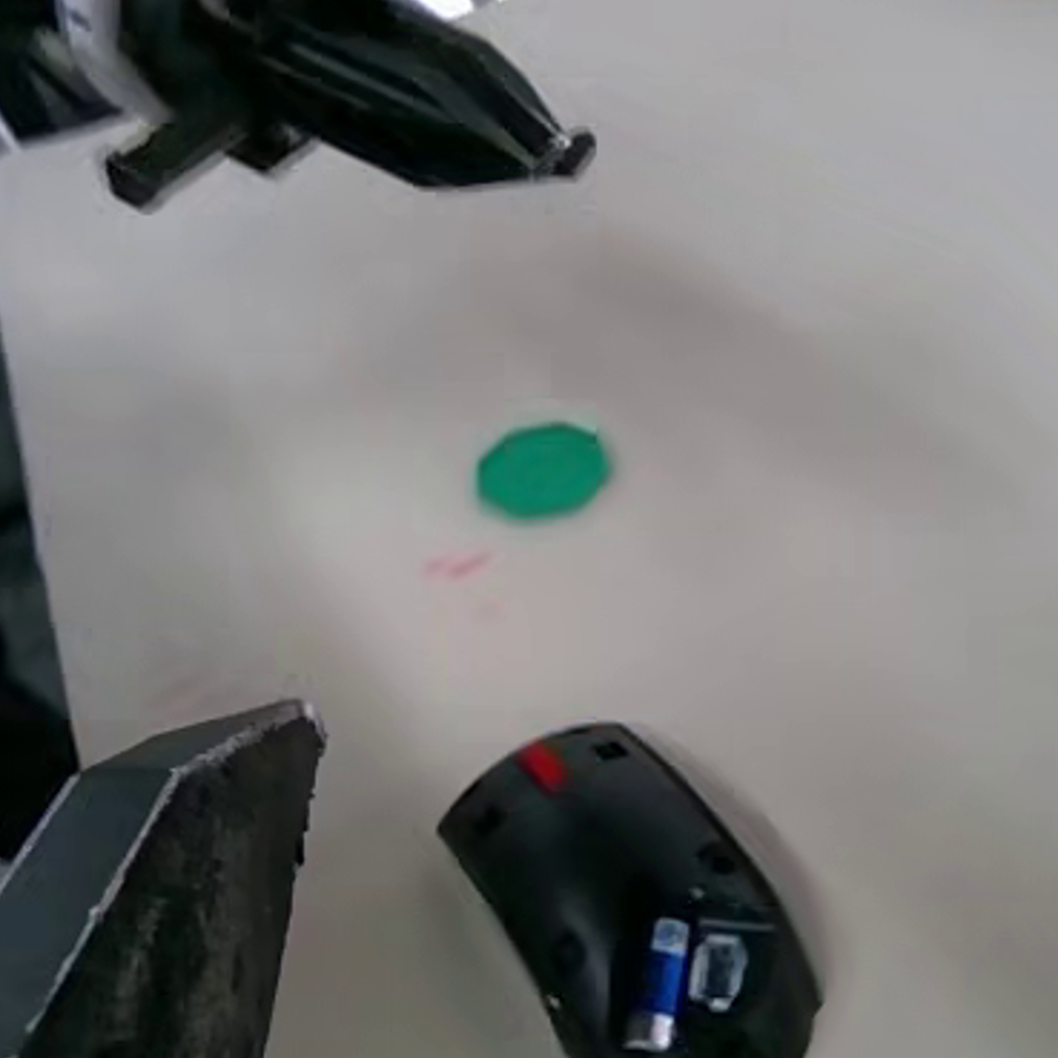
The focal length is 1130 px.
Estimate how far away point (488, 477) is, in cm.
38.7
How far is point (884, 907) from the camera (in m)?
0.259
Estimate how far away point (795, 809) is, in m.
0.281
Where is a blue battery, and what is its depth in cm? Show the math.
Position in the image: (655, 990)
Endpoints: (646, 1050), (674, 919)
Size in the image = √((674 − 646)² + (1050 − 919)²) = 134 px
Real size ≈ 2.7 cm
Depth = focal length × real size ÷ size in the image = 1130 × 2.7 ÷ 134 = 22.8 cm
